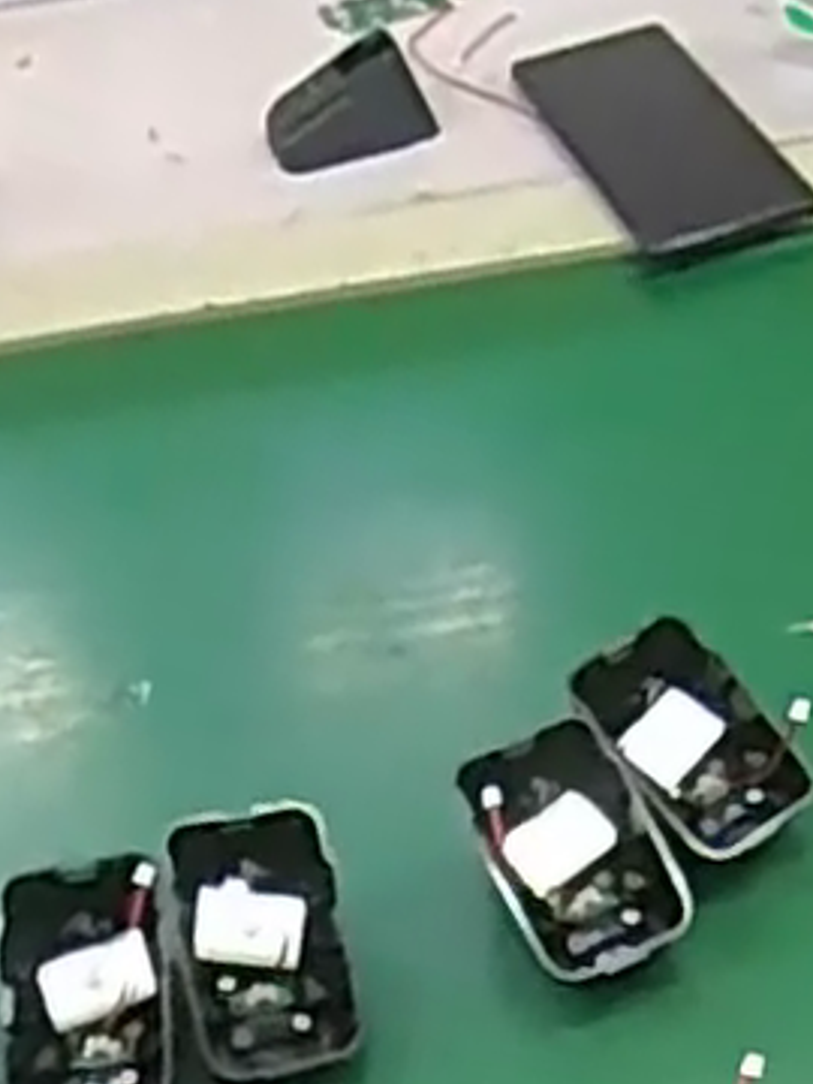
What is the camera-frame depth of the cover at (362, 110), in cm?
80.7
